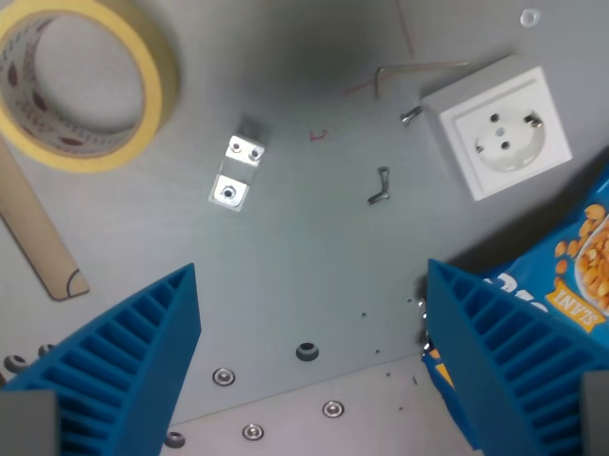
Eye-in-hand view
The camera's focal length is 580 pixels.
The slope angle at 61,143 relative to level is 90 degrees.
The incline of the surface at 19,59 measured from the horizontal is 87 degrees.
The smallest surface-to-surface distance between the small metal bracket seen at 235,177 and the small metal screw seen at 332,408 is 19.3 cm.
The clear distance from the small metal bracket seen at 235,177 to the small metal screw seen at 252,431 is 20.4 cm.
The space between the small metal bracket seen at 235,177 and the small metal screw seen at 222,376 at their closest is 14.9 cm.
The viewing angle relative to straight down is 24 degrees.
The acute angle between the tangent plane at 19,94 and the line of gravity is 2 degrees.
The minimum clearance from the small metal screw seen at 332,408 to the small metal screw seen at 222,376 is 7.7 cm.
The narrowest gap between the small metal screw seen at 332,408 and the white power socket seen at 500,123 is 21.4 cm.
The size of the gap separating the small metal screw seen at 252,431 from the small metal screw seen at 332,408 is 5.3 cm.
